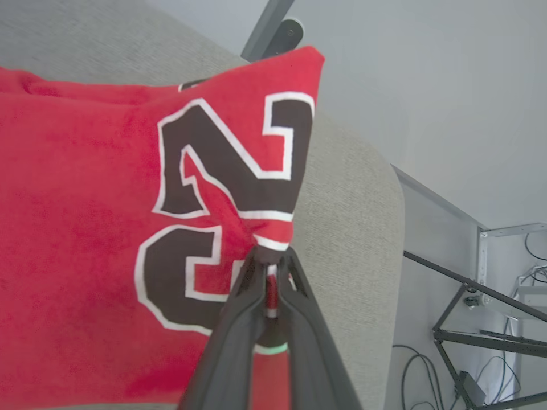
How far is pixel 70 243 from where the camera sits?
6.08 inches

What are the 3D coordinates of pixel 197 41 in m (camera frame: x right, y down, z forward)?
(-0.073, -0.157, 0.267)

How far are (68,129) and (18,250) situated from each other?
0.073m

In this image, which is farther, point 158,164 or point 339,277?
point 339,277

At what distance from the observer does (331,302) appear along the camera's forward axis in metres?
0.255

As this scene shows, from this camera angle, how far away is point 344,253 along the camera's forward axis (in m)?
0.284

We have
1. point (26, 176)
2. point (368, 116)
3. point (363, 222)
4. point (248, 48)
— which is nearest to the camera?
point (26, 176)

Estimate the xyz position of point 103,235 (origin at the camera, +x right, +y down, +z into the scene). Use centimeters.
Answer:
(-9.5, 1.7, 15.6)

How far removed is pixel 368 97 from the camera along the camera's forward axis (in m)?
0.611

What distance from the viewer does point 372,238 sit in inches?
12.34

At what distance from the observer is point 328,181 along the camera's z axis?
302mm

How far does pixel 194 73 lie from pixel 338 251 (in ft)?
0.709

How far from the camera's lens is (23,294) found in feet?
0.467

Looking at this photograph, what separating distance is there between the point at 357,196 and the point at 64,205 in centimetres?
27.2

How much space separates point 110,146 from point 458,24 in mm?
538

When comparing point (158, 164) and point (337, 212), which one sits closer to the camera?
point (158, 164)

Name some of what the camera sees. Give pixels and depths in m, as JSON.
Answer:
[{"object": "garment", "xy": [47, 200], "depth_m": 0.154}]

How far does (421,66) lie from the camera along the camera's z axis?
1.703 ft
